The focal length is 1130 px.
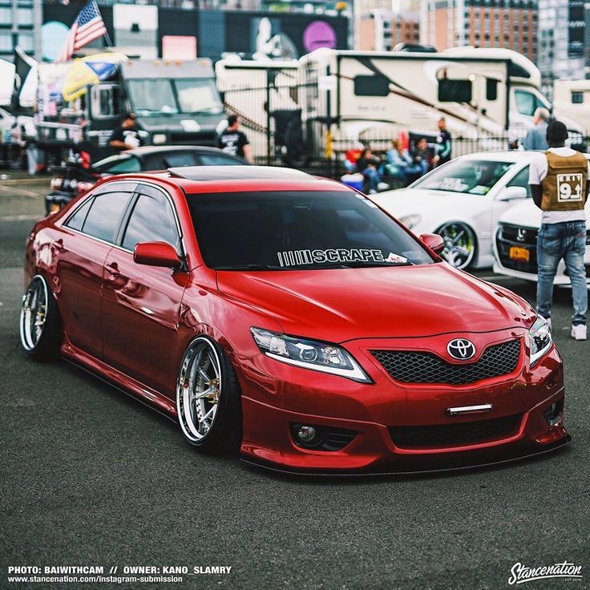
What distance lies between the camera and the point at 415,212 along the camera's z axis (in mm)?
13305

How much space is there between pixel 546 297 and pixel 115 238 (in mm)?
3846

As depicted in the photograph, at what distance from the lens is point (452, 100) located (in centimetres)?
2922

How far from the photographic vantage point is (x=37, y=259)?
8039 millimetres

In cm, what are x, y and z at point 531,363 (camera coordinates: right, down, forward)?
(114, 33, 544)

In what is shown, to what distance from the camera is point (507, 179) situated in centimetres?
1327

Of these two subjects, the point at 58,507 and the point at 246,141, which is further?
the point at 246,141

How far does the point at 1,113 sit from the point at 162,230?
34871 mm

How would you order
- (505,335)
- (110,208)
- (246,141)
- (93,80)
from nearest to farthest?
(505,335), (110,208), (246,141), (93,80)

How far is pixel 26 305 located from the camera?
317 inches

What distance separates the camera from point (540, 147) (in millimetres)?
16344

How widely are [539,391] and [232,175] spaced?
2522 millimetres

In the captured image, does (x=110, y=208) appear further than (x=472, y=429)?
Yes

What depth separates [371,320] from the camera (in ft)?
17.4

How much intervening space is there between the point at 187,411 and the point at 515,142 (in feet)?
66.1

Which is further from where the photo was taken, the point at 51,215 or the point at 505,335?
the point at 51,215

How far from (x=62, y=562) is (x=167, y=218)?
278cm

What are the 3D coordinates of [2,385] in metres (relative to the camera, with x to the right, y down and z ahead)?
(-1.88, 0.58, 7.26)

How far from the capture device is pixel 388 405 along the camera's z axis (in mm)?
5008

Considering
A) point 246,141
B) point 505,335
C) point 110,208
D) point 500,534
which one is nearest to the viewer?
point 500,534

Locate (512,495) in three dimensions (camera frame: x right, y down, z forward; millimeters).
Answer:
(955, 881, 4957)

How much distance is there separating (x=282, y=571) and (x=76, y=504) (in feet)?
4.02

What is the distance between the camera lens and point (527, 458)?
550cm
